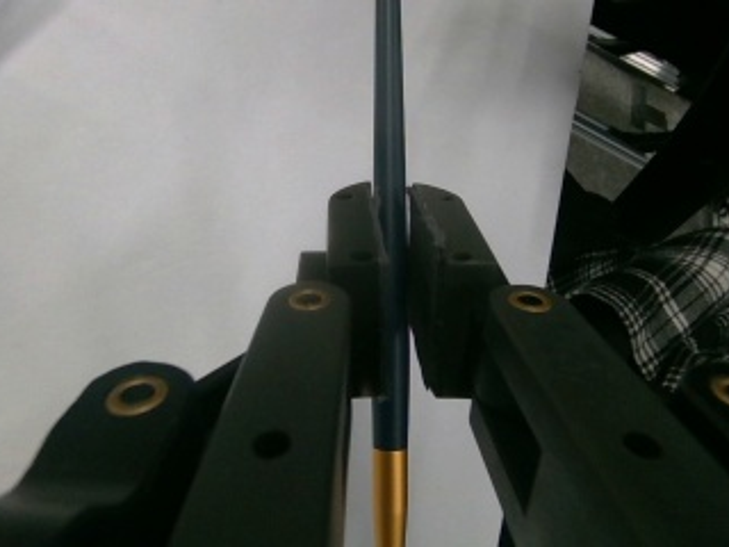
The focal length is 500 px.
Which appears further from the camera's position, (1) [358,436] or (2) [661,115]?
(2) [661,115]

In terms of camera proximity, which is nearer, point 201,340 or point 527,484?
point 527,484

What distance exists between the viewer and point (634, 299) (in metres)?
0.253

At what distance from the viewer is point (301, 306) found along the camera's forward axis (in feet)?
0.263

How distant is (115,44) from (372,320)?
193 millimetres

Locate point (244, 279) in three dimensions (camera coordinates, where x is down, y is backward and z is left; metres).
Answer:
(0.002, -0.181, 0.044)

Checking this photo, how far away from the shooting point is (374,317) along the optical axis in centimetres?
8.8

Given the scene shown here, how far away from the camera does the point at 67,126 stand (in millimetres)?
186

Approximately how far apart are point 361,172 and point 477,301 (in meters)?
0.142

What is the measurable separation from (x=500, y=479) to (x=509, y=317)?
0.085 ft

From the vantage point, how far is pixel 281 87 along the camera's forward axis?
22.5 cm

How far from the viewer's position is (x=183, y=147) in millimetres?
197

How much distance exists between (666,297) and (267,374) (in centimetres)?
25.4

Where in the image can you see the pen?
(388, 172)

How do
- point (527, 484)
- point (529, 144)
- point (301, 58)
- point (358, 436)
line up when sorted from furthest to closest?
point (529, 144)
point (301, 58)
point (358, 436)
point (527, 484)

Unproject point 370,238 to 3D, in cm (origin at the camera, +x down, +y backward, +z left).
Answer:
(-0.7, -9.4, -0.1)

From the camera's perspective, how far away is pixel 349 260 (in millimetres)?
88

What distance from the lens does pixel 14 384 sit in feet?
0.478
